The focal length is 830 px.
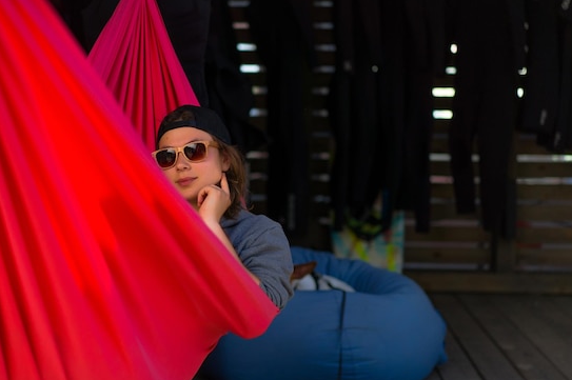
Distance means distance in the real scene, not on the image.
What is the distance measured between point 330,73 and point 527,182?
1.01 metres

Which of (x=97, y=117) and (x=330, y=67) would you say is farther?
(x=330, y=67)

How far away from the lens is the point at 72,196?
1012 millimetres

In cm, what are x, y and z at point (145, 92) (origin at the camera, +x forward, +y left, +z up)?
(160, 27, 19)

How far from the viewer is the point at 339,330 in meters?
2.39

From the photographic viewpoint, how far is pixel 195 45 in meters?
1.82

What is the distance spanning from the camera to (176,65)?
160cm

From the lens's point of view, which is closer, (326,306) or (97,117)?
(97,117)

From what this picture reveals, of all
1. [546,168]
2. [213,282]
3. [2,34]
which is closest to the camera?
[2,34]

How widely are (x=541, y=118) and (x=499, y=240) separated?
0.72 meters

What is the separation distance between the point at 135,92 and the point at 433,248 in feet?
7.97

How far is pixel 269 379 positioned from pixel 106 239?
4.62 feet

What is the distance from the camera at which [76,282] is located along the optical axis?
40.6 inches

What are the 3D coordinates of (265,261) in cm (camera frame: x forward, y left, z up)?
(134, 3, -12)

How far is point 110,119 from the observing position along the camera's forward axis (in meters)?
1.00

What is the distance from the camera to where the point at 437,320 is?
2.63m

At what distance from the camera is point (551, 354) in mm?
2783

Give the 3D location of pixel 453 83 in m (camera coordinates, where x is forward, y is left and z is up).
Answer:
(3.49, -0.71, 0.45)

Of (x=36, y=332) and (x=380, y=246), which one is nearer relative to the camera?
(x=36, y=332)

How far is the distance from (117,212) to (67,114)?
151 mm

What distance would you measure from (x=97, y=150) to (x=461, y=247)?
9.82ft

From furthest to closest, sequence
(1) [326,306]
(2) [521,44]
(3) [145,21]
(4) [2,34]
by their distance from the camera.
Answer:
1. (2) [521,44]
2. (1) [326,306]
3. (3) [145,21]
4. (4) [2,34]

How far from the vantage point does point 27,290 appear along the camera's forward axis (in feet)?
3.29
